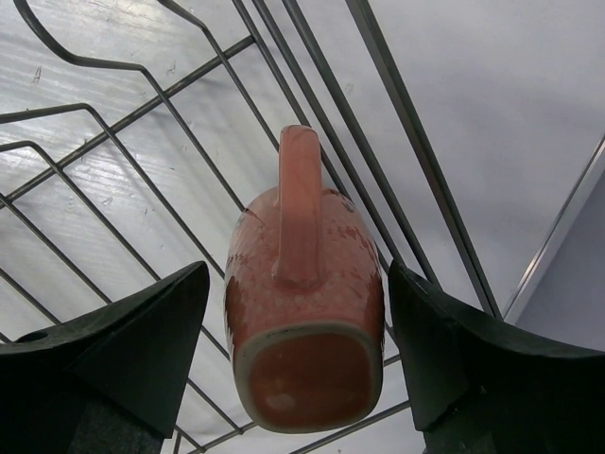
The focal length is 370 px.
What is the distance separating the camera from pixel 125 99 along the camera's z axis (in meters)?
0.177

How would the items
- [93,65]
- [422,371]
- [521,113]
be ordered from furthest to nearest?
1. [521,113]
2. [93,65]
3. [422,371]

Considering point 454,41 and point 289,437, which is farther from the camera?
point 289,437

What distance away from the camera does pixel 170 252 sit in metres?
0.212

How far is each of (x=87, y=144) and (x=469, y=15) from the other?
19.5cm

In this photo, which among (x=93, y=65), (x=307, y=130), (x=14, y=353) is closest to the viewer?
(x=14, y=353)

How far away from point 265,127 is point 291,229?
3.54 inches

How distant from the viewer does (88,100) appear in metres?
0.176

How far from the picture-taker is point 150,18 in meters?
0.164

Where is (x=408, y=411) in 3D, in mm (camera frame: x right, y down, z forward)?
(74, 139, 275)

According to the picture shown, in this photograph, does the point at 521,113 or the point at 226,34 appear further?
the point at 521,113

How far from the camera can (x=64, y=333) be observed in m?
0.079

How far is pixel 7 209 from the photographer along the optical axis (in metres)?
0.194

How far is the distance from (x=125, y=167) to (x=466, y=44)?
7.14 inches

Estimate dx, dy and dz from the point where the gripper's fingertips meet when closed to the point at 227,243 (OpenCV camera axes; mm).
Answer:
(-42, -8, 63)

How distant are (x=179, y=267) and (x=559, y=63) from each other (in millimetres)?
231

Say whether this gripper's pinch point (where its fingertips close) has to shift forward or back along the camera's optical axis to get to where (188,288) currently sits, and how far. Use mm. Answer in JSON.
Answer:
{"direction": "back", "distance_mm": 22}

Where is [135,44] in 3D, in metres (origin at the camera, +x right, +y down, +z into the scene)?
(-0.079, -0.082, 0.168)

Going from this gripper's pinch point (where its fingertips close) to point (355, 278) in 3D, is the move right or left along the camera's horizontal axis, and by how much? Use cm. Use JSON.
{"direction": "right", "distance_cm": 2.0}

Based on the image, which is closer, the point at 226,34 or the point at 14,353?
the point at 14,353

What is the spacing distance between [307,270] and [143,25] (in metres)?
0.139

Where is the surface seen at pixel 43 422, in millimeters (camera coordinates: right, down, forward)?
(-45, 33, 62)

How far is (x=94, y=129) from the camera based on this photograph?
0.595ft

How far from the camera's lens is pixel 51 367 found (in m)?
0.061

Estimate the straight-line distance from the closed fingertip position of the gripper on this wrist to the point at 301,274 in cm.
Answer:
4.2

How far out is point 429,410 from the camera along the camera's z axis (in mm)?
96
